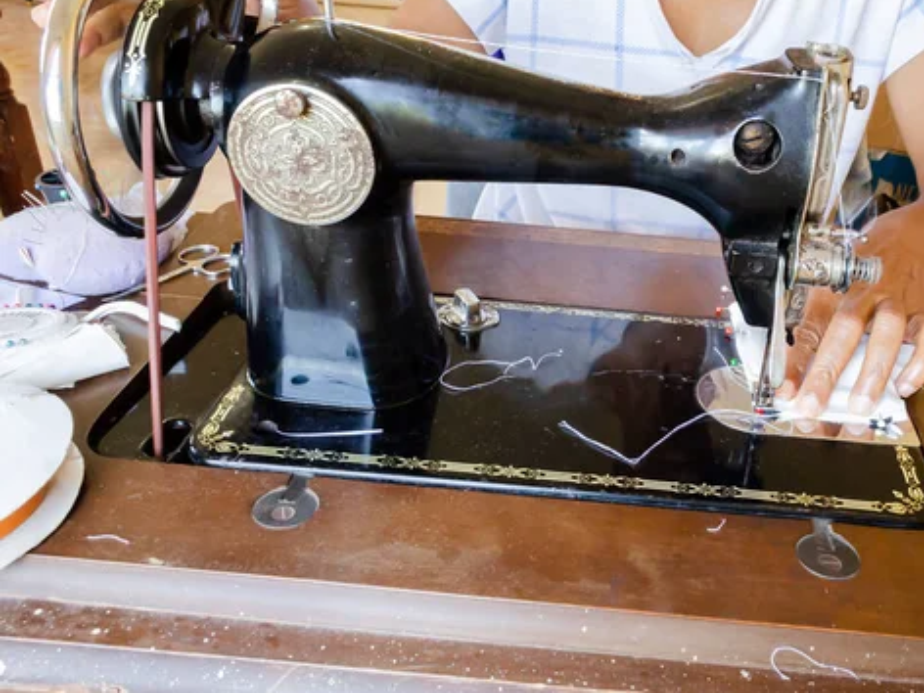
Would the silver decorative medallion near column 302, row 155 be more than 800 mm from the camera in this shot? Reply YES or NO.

NO

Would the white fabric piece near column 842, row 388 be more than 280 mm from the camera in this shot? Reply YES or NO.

YES

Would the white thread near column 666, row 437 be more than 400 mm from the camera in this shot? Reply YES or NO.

YES

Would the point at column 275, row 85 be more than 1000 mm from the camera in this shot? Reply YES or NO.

NO

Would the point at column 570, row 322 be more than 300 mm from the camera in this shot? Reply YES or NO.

YES

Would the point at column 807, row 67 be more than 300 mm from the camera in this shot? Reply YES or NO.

YES

